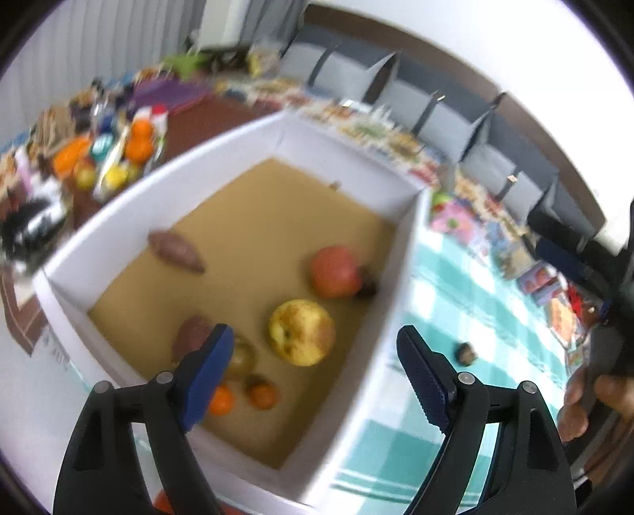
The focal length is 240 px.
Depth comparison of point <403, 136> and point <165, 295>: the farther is point <403, 136>.
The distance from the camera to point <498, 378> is 32.5 cm.
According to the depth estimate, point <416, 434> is 24.2 cm from the camera.
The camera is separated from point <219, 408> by 18.9 cm.
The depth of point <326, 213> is 41.1 cm.
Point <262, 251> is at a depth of 32.9 cm.
